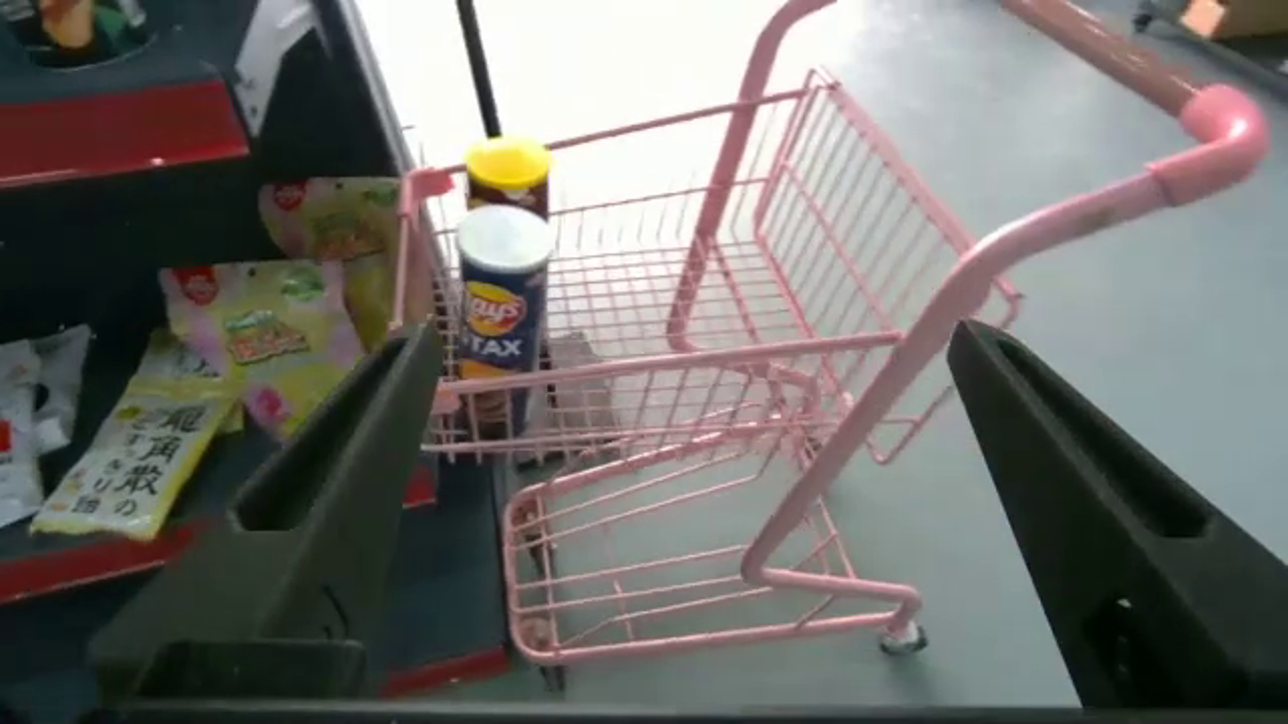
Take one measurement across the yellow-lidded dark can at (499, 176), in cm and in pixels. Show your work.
True size ~ 6.1 cm
Edges: (467, 175), (547, 178)
Size in pixels = sqrt((547 - 467)**2 + (178 - 175)**2) = 80 px
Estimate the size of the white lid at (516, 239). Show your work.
True size ~ 6.3 cm
Edges: (457, 239), (552, 239)
Size in pixels = 552 - 457 = 95 px
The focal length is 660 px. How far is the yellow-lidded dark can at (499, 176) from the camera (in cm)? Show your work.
Depth = focal length * true size / size in pixels = 660 * 6.1 / 80 = 50.3 cm
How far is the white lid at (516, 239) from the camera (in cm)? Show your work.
Depth = focal length * true size / size in pixels = 660 * 6.3 / 95 = 43.8 cm
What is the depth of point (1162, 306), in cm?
164.3
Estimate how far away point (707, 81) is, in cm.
242.4
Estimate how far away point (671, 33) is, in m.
2.652
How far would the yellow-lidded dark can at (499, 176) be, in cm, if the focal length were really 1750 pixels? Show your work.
Depth = focal length * true size / size in pixels = 1750 * 6.1 / 80 = 133.4 cm
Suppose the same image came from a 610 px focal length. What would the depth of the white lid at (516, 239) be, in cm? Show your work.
Depth = focal length * true size / size in pixels = 610 * 6.3 / 95 = 40.5 cm
